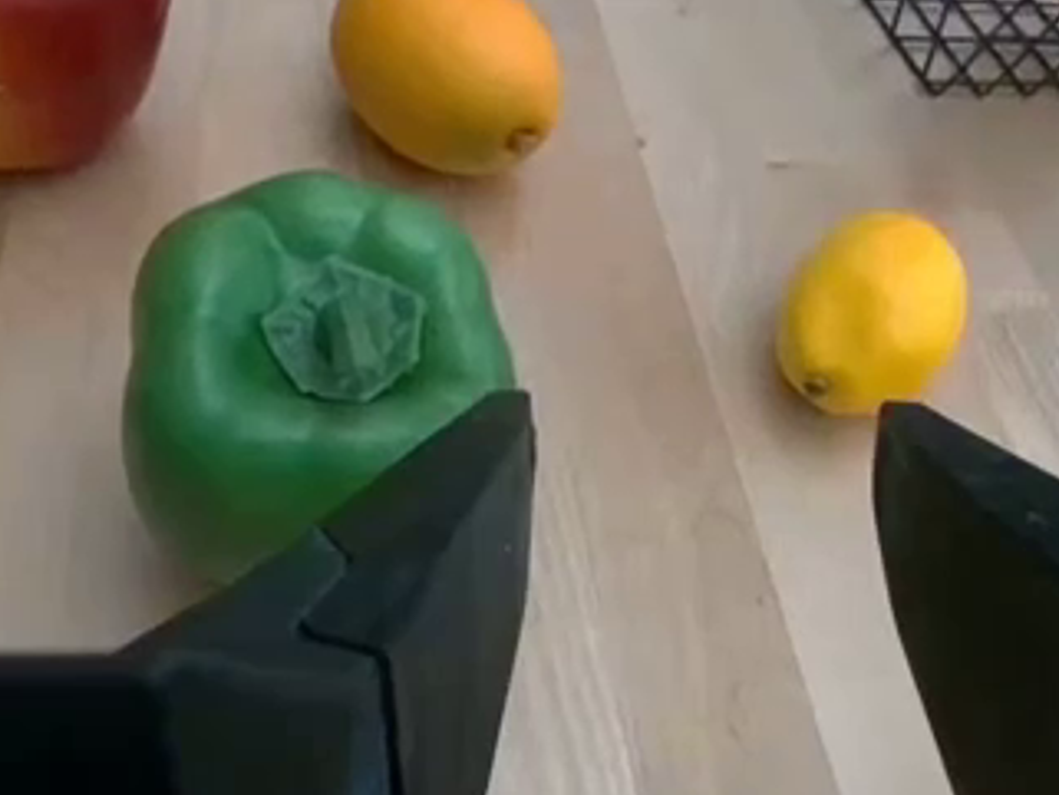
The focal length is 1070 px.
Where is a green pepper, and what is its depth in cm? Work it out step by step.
Location: (315, 354)
Endpoints: (122, 461), (452, 225)
Size in pixels = √((452 - 122)² + (461 - 225)²) = 406 px
True size ≈ 7.4 cm
Depth = focal length × true size / size in pixels = 1070 × 7.4 / 406 = 19.5 cm
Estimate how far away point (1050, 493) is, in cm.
8.3
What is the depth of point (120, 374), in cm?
25.7
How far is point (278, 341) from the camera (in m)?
0.192
